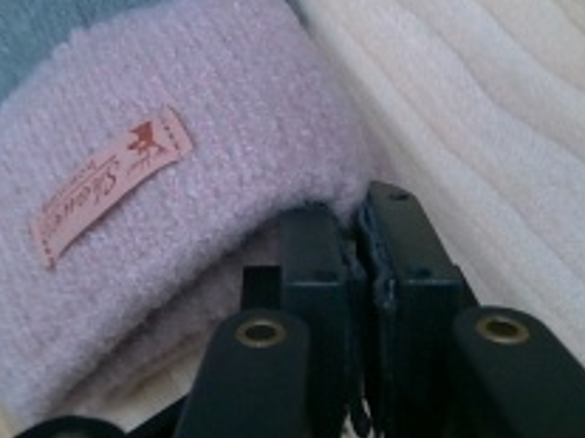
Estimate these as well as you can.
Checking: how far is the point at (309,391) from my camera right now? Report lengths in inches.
2.6 inches.
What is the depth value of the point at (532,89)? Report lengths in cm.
13.8 centimeters.
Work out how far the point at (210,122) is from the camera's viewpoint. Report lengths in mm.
101 millimeters.
